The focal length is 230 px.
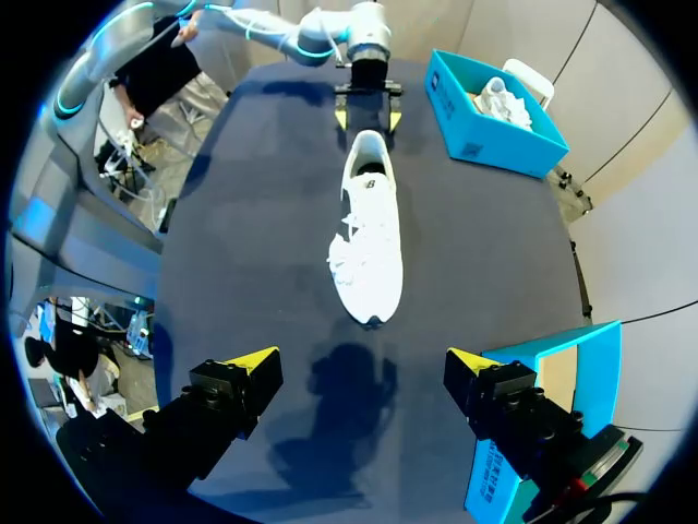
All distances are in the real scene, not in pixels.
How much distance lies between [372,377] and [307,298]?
0.527 feet

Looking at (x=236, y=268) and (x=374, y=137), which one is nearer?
(x=374, y=137)

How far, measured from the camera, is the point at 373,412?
12.21 inches

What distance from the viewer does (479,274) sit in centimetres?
37.9

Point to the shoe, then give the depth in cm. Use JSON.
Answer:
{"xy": [370, 228], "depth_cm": 29.9}

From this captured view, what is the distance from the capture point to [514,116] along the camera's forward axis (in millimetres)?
405

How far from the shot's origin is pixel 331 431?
29.7cm

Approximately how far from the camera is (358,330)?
1.134ft

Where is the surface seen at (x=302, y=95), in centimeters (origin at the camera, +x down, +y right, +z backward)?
(-49.5, -17.6, -50.4)

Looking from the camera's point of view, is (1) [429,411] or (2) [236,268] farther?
(2) [236,268]

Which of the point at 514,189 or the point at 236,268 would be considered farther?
the point at 514,189

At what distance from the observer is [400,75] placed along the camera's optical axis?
0.56m

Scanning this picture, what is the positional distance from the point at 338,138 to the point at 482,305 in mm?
452

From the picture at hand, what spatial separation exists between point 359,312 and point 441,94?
0.56 meters

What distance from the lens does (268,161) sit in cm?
42.9

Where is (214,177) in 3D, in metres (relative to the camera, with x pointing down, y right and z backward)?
(-0.209, -0.344, -0.416)

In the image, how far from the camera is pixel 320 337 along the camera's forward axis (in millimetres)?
339

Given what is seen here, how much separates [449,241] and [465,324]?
14.9cm
